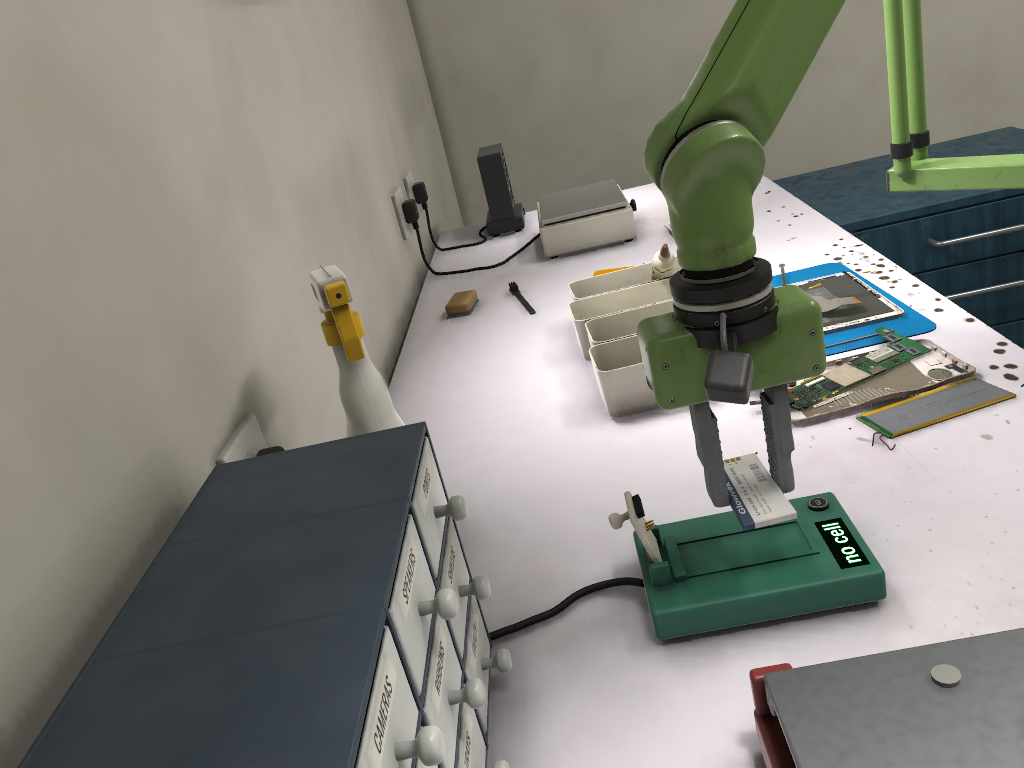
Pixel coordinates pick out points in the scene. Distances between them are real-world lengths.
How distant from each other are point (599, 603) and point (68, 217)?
45.4cm

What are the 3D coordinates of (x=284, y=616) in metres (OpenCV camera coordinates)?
(-0.108, 0.110, 0.419)

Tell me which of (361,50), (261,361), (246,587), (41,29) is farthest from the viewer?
(361,50)

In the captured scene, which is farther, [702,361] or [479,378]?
[479,378]

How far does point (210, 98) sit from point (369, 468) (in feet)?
1.50

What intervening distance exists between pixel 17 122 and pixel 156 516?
248 mm

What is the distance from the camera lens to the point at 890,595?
0.61 m

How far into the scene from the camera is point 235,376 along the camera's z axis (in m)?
0.74

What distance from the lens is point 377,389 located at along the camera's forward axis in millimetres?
747

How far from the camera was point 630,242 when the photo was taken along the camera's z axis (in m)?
1.60

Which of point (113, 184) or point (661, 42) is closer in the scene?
point (113, 184)

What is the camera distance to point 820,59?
2.52 metres

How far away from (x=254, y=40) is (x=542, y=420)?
532 millimetres

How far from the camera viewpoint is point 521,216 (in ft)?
6.09

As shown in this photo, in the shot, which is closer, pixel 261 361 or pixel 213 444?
pixel 213 444

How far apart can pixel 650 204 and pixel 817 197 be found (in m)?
0.33

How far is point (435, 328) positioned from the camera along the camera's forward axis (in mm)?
1400

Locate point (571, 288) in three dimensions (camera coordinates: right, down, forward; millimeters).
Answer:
(84, -136, 1257)

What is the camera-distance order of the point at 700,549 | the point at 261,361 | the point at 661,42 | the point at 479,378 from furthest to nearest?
the point at 661,42
the point at 479,378
the point at 261,361
the point at 700,549

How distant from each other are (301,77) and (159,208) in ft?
1.84

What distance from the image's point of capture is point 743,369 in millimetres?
494

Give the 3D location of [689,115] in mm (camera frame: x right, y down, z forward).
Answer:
(103, -156, 514)

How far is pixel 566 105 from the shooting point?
2.57 m
